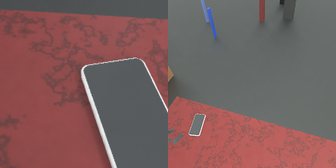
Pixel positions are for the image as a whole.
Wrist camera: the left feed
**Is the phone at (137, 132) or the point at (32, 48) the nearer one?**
phone at (137, 132)

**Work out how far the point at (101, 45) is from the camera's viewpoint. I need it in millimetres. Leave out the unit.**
320

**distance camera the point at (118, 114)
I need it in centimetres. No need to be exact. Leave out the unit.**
26

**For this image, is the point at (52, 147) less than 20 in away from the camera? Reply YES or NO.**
YES

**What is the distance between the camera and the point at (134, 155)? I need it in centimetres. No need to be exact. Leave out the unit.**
23

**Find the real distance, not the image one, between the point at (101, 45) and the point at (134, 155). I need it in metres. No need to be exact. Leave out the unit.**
0.14

